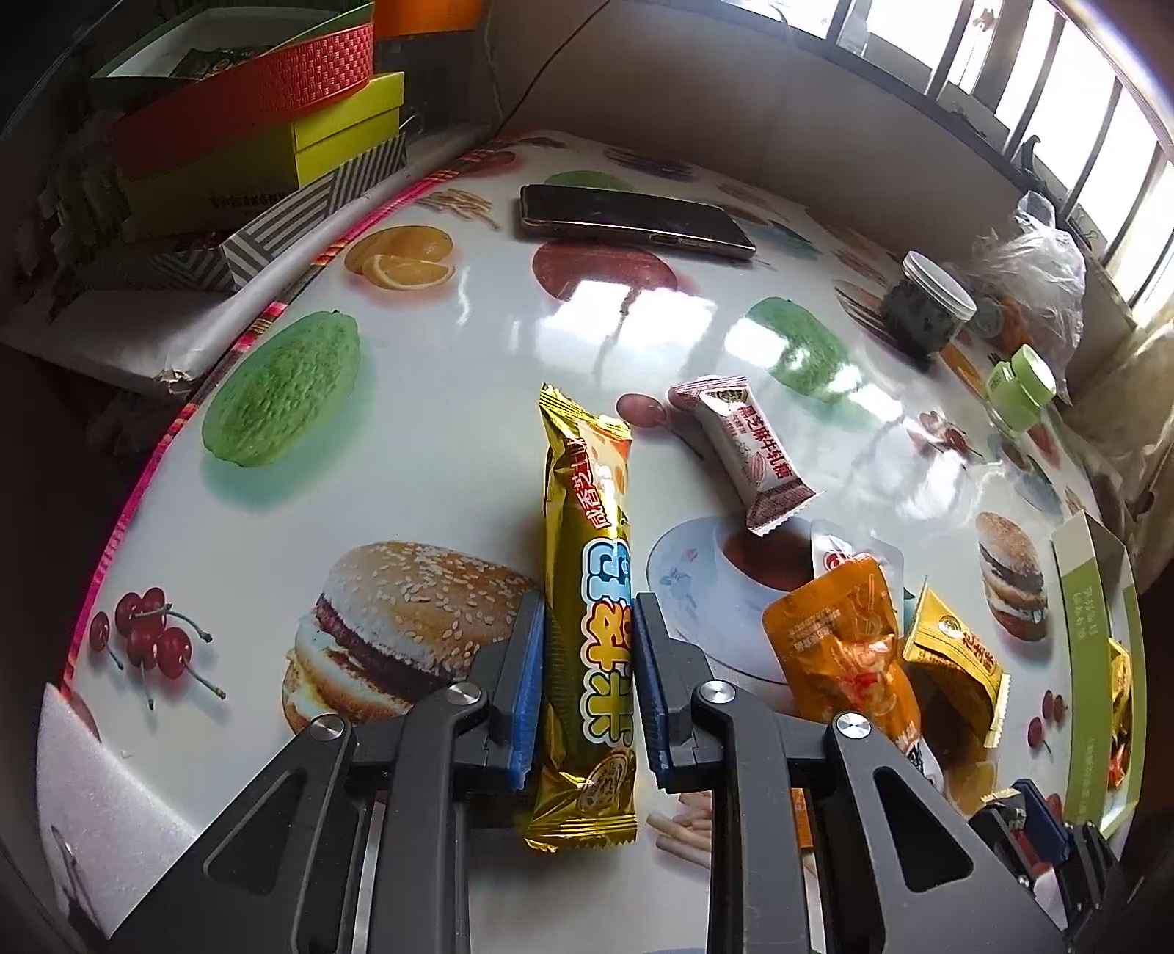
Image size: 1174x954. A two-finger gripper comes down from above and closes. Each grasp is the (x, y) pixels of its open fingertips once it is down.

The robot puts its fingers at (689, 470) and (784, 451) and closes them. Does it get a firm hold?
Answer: Yes

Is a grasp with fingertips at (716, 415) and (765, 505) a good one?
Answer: No

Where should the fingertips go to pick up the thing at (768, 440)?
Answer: [[671, 483], [789, 429]]

